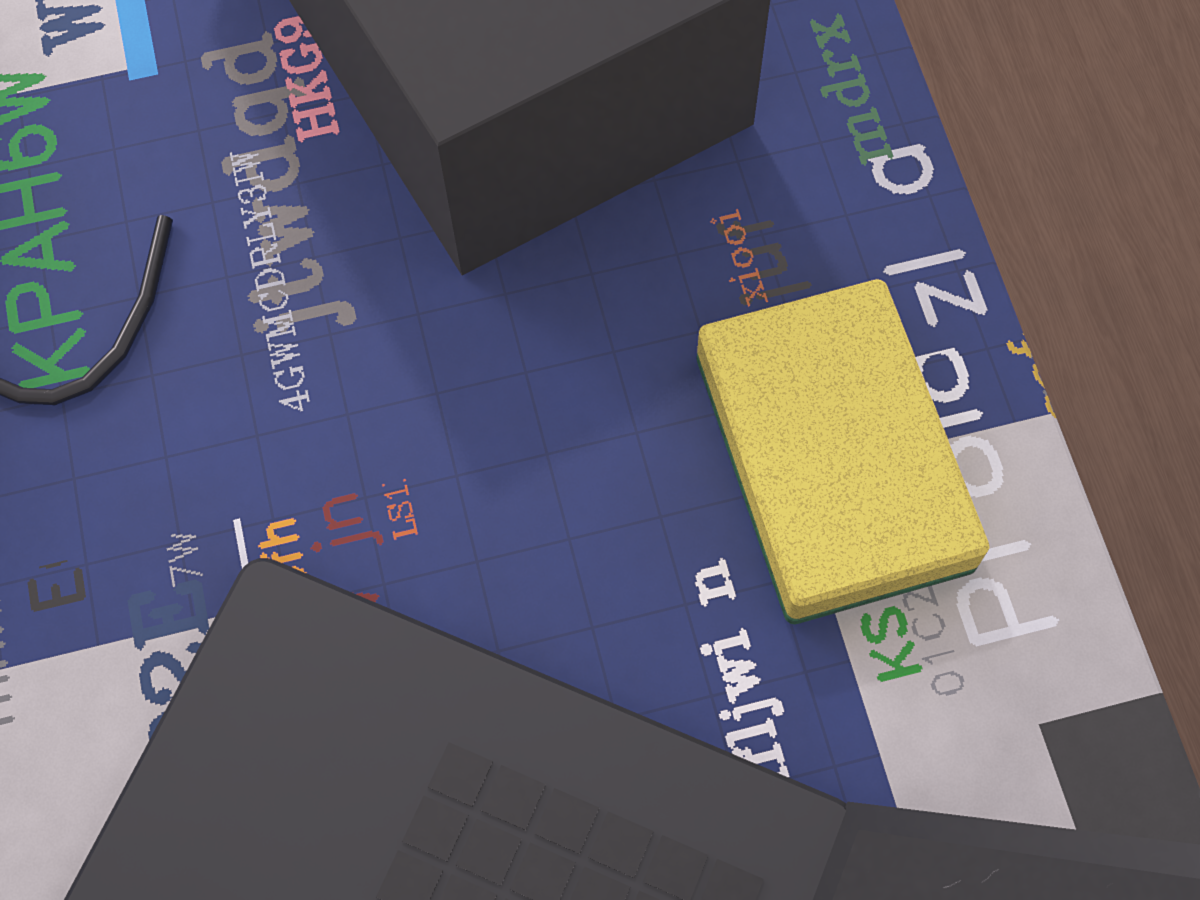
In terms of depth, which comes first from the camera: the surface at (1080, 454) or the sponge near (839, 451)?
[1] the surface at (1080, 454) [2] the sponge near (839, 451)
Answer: 2
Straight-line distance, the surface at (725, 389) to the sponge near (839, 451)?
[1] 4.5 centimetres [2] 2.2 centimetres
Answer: 1
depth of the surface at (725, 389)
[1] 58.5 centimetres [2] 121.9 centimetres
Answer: 1
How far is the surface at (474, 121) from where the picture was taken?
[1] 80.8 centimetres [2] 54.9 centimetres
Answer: 2
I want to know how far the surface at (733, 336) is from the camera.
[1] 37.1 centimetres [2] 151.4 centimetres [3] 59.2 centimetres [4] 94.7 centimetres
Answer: 3
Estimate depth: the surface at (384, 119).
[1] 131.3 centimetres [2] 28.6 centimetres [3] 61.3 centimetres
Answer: 3
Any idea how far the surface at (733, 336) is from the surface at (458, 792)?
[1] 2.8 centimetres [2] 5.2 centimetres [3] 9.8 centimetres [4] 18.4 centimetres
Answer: 4
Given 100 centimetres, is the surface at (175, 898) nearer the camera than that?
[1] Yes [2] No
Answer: 1
